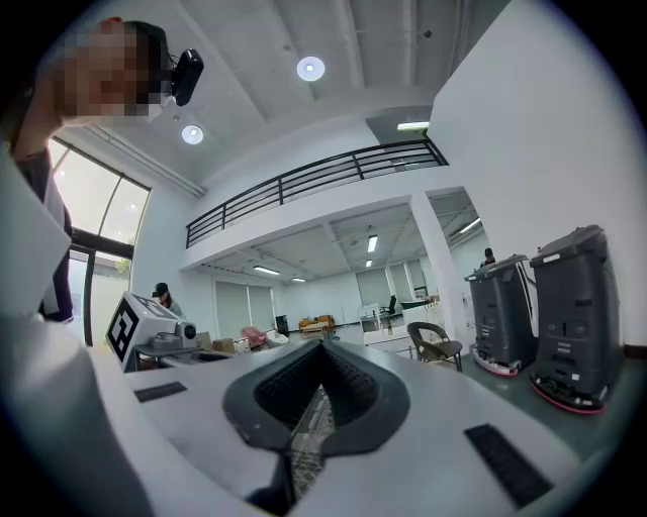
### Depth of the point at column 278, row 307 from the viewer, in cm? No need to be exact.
~660 cm

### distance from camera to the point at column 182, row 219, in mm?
~3182 mm

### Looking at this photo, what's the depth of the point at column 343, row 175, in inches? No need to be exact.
~96 in

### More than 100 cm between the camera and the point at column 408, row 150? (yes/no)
yes

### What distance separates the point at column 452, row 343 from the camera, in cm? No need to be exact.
~112 cm

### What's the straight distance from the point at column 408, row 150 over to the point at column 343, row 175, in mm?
~1375 mm

